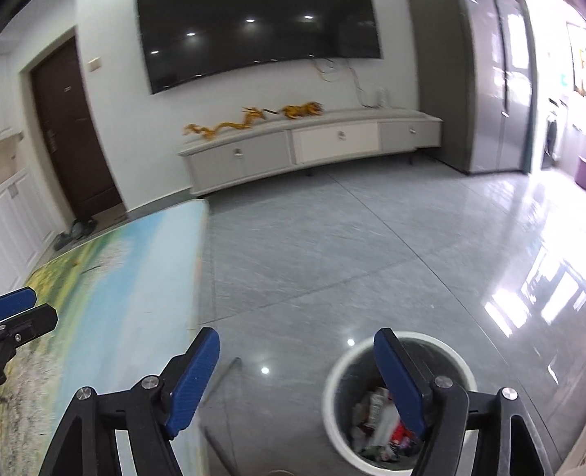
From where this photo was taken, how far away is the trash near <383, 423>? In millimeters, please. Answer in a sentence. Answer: Relative to the camera, the trash near <383, 423> sits at a depth of 348 mm.
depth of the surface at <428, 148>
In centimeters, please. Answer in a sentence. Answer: The distance from the camera to the surface at <428, 148> is 181.7 cm.
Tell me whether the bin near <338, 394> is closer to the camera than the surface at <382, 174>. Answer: yes
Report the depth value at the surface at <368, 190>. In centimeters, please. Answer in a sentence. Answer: From where the picture was taken, the surface at <368, 190> is about 141.5 cm away.
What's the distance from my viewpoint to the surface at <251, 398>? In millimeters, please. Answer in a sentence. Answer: The depth of the surface at <251, 398> is 553 mm.
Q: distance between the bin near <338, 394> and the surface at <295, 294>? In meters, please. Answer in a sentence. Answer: The vector from the bin near <338, 394> to the surface at <295, 294> has a length of 0.508 m.
